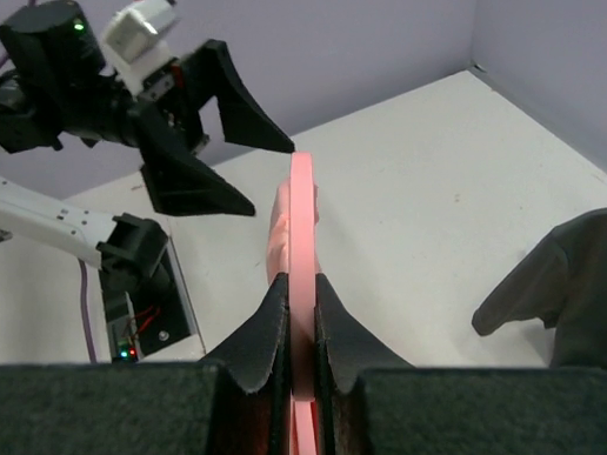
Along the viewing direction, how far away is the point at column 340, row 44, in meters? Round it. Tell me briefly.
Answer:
Somewhere near 0.88 m.
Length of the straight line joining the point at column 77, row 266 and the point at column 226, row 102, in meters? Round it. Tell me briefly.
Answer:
approx 0.49 m
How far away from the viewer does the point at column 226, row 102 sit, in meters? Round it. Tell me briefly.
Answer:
About 0.42 m.
